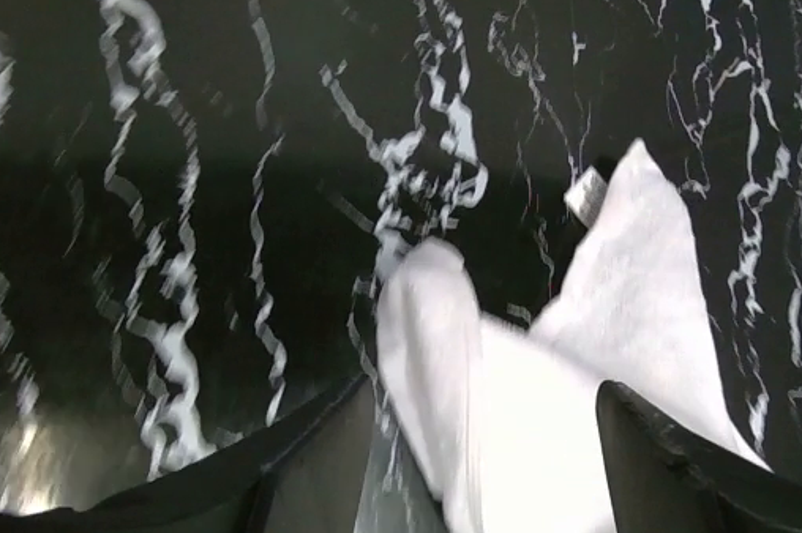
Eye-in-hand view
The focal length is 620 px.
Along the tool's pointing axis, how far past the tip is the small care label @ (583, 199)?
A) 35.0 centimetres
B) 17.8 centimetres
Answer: B
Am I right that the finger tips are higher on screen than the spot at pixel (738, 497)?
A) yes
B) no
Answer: A
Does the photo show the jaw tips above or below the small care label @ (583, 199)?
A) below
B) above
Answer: A
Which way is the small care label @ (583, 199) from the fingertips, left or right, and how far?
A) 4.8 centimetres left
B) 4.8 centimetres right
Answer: B
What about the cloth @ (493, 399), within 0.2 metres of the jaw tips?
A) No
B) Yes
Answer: B
